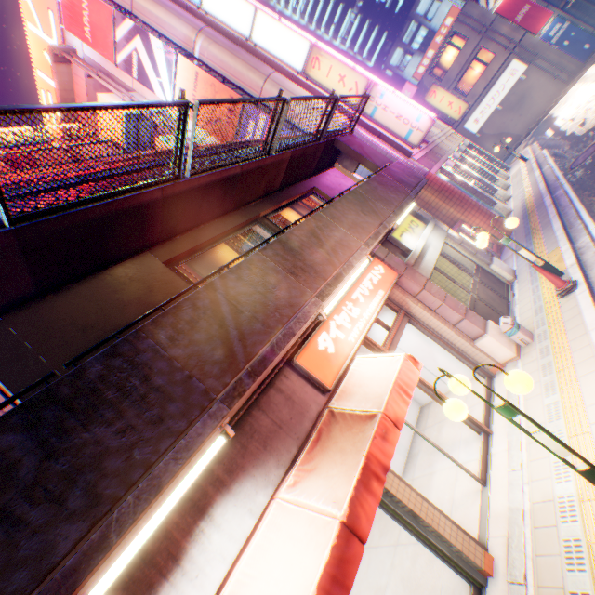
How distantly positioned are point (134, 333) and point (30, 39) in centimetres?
3133

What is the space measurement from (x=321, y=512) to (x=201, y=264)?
5.05 metres

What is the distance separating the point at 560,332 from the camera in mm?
6250

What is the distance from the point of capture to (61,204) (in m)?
3.51

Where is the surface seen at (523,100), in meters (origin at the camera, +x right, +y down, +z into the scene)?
(21.52, -18.69, 28.28)

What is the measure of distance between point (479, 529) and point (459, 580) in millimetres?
780

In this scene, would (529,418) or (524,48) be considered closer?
(529,418)

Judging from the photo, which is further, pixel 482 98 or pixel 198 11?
pixel 482 98

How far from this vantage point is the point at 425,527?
4.32 m

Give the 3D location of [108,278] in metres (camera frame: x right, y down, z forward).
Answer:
(-2.97, -0.30, 4.67)

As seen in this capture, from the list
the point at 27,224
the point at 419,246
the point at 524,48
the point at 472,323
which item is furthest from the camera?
the point at 524,48

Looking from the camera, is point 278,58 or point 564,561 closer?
point 564,561

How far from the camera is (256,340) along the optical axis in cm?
338

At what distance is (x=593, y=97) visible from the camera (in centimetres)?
1719

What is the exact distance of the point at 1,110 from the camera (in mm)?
2510

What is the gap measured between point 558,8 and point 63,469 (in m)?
55.6

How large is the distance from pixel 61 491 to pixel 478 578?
5325 millimetres

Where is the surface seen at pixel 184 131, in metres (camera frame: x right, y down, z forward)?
(-1.63, -2.40, 4.30)

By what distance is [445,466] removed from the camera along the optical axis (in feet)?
21.5

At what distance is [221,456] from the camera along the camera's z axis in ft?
11.5

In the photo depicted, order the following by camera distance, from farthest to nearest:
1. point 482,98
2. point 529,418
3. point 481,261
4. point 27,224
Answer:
1. point 482,98
2. point 481,261
3. point 529,418
4. point 27,224

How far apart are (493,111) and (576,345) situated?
33.9 metres

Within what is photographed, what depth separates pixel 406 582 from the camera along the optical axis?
535 cm
